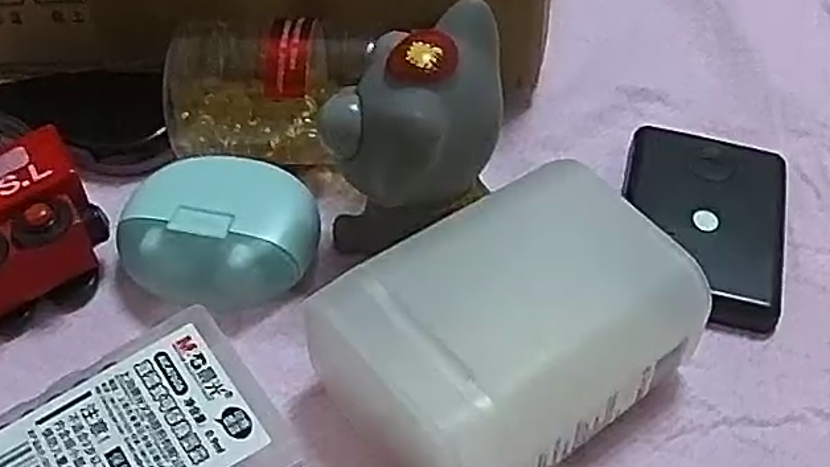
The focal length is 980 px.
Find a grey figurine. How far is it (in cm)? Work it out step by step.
Position in the image: (411, 136)
Endpoints: (321, 139), (502, 114)
Apparent size = √((502 - 321)² + (139 - 114)²) = 183 px
True size ≈ 4.6 cm
Depth = focal length · true size / apparent size = 980 · 4.6 / 183 = 24.6 cm
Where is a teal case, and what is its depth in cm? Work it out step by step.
Position in the image: (221, 233)
Endpoints: (116, 233), (319, 233)
Apparent size = 319 - 116 = 203 px
True size ≈ 5.8 cm
Depth = focal length · true size / apparent size = 980 · 5.8 / 203 = 28.0 cm
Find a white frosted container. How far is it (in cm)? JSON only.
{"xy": [492, 340], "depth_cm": 21.8}
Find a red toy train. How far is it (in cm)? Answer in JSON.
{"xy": [8, 226], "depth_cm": 26.9}
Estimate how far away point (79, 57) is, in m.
0.33
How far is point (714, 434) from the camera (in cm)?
24.6
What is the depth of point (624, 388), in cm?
22.8
